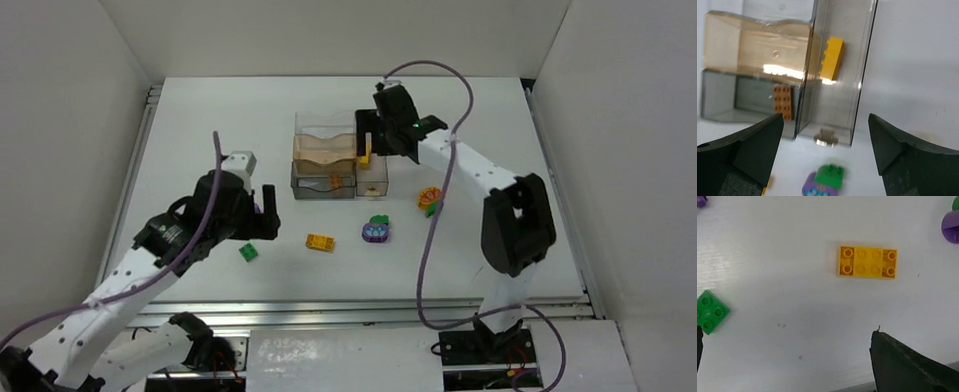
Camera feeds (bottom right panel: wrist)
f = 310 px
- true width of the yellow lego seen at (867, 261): 32 mm
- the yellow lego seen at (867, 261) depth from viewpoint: 322 mm
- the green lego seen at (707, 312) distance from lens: 297 mm
